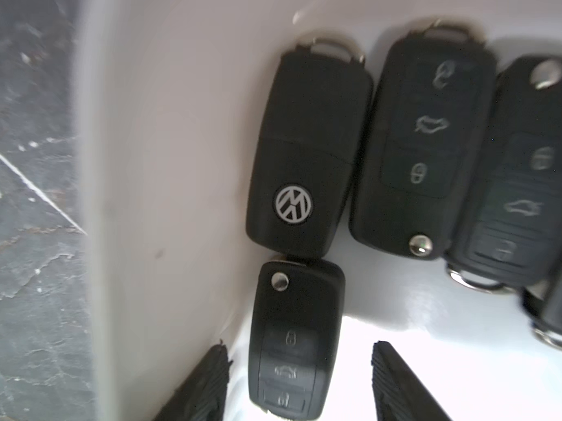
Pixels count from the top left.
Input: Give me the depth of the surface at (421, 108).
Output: approx. 7.6 cm
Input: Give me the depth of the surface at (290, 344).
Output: approx. 9.9 cm
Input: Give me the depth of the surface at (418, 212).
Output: approx. 8.1 cm
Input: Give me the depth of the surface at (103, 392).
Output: approx. 15.4 cm
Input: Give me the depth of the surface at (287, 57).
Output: approx. 8.2 cm
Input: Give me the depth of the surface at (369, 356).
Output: approx. 11.0 cm
